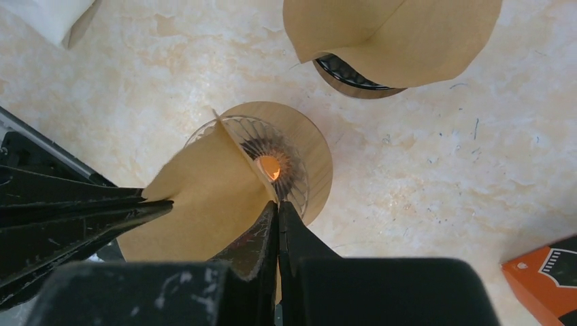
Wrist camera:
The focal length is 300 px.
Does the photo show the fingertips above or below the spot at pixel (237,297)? above
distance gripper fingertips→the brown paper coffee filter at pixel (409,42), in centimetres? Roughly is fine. roughly 13 centimetres
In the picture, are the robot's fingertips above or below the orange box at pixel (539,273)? above
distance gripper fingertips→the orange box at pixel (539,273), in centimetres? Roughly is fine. roughly 34 centimetres
